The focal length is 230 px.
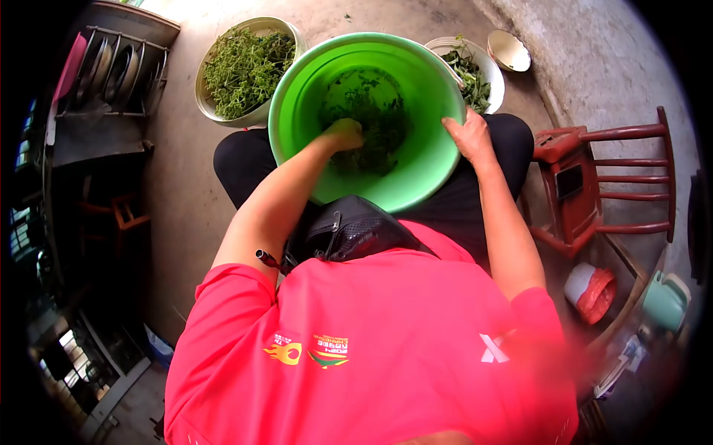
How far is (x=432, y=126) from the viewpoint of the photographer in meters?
0.450

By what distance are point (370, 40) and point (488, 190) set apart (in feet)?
0.975

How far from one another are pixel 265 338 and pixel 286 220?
0.168 meters

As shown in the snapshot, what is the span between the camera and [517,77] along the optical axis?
1.933 feet

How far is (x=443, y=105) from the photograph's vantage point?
1.196ft

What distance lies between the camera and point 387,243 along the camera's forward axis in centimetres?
31.7

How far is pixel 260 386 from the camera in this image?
0.121m

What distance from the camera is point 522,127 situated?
0.343 metres

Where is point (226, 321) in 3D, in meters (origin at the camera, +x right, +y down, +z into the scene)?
(-0.112, 0.080, 0.157)

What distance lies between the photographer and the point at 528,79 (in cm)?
57.3

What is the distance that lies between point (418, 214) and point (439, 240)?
0.073m

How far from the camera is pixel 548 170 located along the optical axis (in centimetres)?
48.0

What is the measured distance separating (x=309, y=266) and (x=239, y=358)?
126 millimetres

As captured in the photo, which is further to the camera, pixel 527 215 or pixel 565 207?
pixel 527 215

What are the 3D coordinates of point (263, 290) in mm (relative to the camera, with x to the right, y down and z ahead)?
(-94, 64, 205)

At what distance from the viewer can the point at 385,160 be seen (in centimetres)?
53.0

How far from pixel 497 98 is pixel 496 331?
0.577 metres

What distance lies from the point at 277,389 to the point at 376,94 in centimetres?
66.1

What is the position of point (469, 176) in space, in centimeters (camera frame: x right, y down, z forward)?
(22.3, -10.1, 41.1)
